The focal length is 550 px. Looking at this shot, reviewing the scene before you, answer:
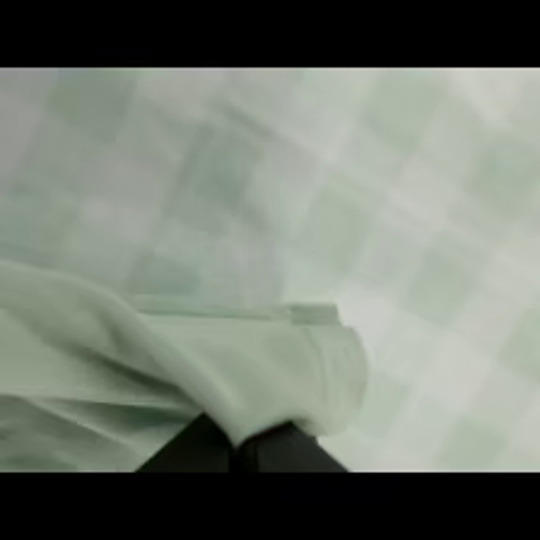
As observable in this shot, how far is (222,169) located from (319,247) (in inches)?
3.00

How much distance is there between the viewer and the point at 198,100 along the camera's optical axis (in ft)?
1.046

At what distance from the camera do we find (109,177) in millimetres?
315

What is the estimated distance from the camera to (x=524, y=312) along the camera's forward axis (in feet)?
1.222

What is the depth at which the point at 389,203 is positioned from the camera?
0.345m

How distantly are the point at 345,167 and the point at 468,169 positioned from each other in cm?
8.0

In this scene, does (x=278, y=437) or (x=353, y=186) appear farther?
(x=353, y=186)

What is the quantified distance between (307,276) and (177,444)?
214 millimetres

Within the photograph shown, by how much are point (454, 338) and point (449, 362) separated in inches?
0.66

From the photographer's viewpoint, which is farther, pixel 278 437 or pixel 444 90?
pixel 444 90

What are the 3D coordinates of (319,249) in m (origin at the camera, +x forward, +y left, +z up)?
(0.345, -0.053, 0.032)

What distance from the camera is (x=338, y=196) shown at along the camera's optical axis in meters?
0.340

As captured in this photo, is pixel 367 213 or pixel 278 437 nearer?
pixel 278 437

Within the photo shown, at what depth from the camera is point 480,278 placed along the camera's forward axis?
1.193ft

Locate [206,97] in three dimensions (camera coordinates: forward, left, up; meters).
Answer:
(0.319, 0.016, 0.117)

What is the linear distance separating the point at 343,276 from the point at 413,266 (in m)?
0.047

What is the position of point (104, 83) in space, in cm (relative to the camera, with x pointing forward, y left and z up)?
(31.1, 7.3, 12.2)

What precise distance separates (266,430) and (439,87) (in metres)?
0.267

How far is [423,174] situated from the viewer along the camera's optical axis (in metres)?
0.345

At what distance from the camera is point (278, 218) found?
0.338 m

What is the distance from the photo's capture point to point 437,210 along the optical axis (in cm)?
35.1
